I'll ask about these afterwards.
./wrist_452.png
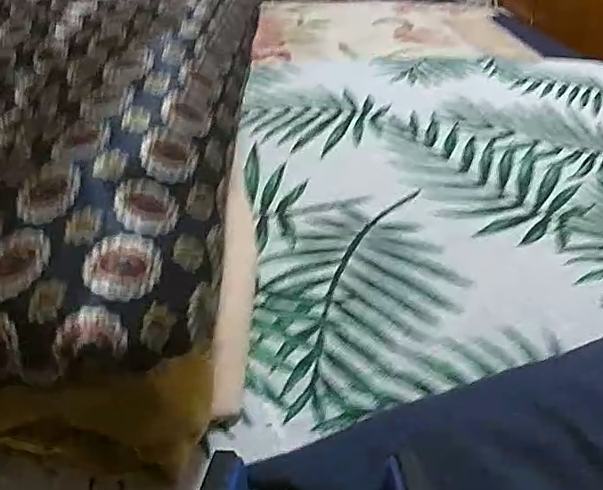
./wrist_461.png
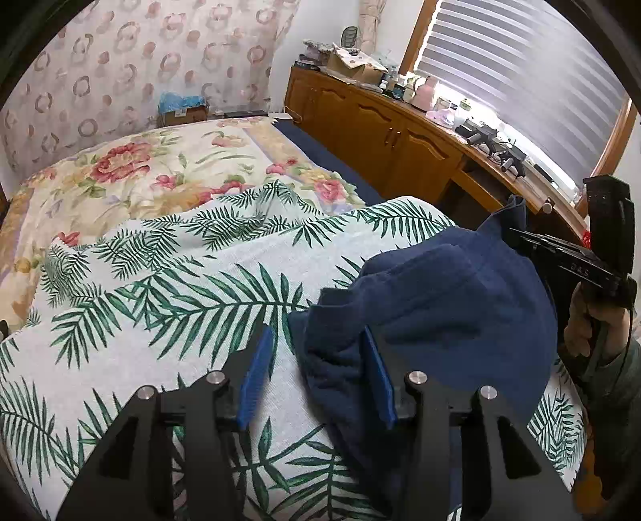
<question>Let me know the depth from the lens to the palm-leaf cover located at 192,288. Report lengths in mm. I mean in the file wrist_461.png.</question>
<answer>About 150 mm.</answer>
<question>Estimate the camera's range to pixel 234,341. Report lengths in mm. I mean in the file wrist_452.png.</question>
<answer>About 173 mm.</answer>
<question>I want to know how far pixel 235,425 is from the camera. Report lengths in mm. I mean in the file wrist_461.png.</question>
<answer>About 63 mm.</answer>
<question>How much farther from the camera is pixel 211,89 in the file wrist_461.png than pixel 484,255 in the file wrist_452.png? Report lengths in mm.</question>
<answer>1056 mm.</answer>
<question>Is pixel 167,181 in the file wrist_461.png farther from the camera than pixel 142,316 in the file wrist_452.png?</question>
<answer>Yes.</answer>
